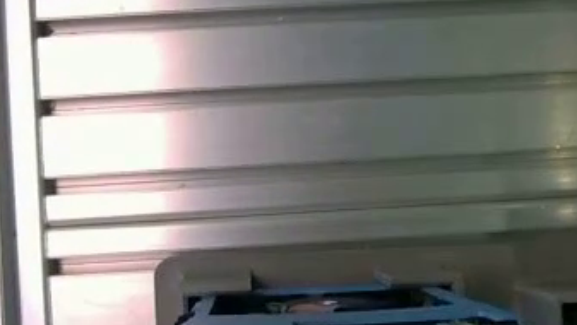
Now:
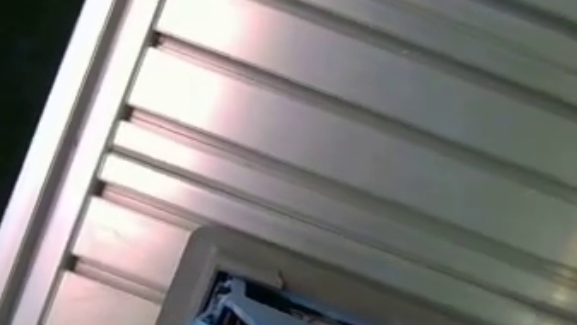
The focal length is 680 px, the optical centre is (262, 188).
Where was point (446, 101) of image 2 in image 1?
[337, 48]
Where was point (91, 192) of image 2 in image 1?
[47, 273]
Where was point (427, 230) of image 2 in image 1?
[371, 173]
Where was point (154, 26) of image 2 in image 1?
[39, 95]
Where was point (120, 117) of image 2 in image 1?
[44, 192]
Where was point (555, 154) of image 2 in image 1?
[459, 53]
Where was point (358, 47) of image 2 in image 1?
[235, 32]
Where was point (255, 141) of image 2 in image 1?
[183, 160]
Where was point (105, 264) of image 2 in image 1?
out of view
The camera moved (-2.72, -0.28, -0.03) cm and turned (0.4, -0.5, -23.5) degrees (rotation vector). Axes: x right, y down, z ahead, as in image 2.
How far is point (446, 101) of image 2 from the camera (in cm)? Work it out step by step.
Match in image 1: (337, 48)
Lens distortion: small
Without the rotation = (337, 48) rotated by (-0.4, 0.5, 23.5) degrees = (391, 95)
Shift in x = 391 - 446 = -55 px
Pixels from centre = 391 - 262 = 129 px
Depth = (focal length * move right - pixels from centre * move ahead) / shift = (680 * (-2.72) - 129 * (-0.03)) / (-55) = (-1849.6 - (-3.87)) / (-55) = -1845.73 / (-55) = 33.6 cm
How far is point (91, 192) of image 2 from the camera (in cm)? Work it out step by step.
Match in image 1: (47, 273)
Lens distortion: small
Without the rotation = (47, 273) rotated by (-0.4, 0.5, 23.5) degrees = (36, 186)
Shift in x = 36 - 91 = -55 px
Pixels from centre = 36 - 262 = -226 px
Depth = (focal length * move right - pixels from centre * move ahead) / shift = (680 * (-2.72) - (-226) * (-0.03)) / (-55) = (-1849.6 - 6.78) / (-55) = -1856.38 / (-55) = 33.8 cm
